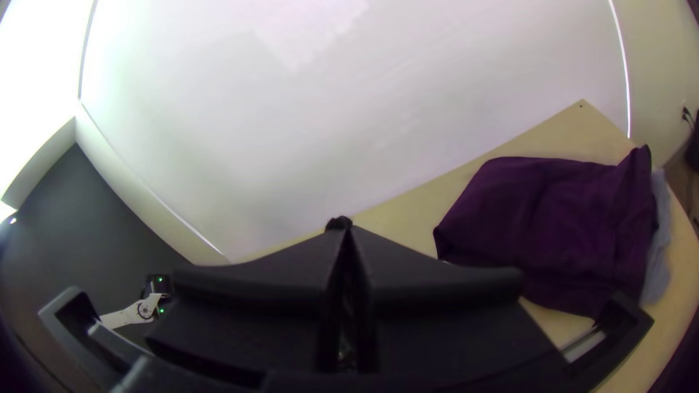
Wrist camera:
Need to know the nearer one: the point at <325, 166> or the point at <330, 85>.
The point at <330, 85>
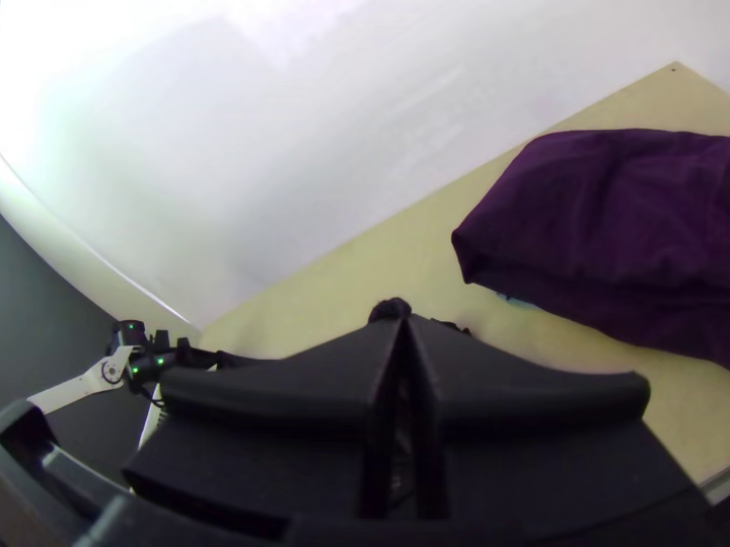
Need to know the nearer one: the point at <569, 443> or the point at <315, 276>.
The point at <569, 443>
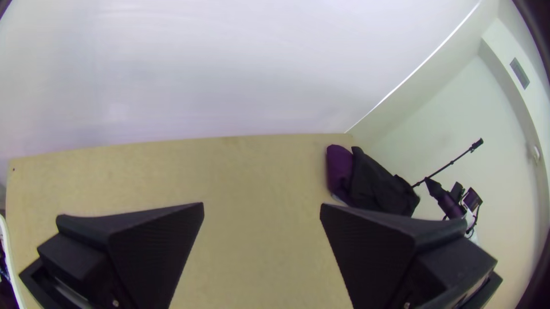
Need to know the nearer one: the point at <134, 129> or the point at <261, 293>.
The point at <261, 293>
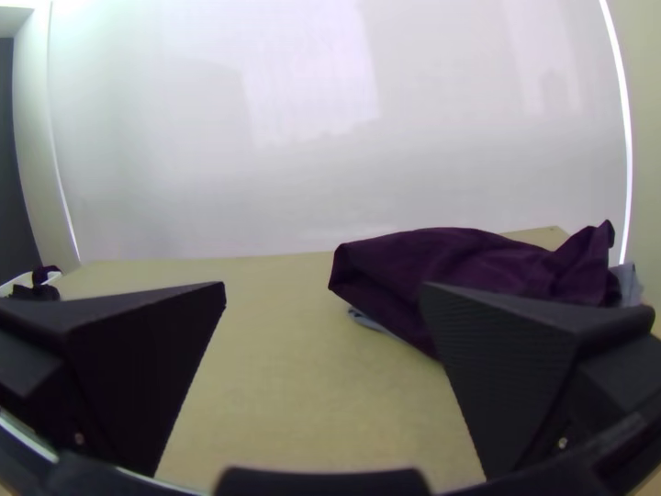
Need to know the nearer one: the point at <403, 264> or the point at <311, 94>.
The point at <403, 264>
